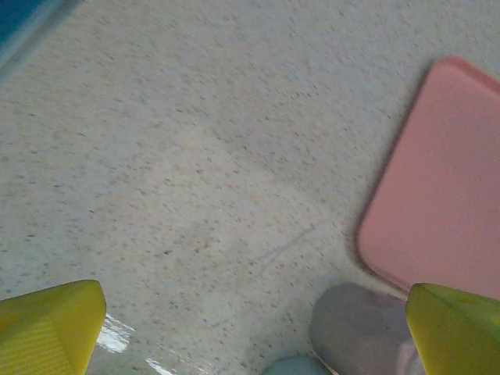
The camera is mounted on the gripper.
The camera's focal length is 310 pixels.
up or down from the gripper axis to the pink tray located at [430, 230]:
down
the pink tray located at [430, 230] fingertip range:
11.5 in
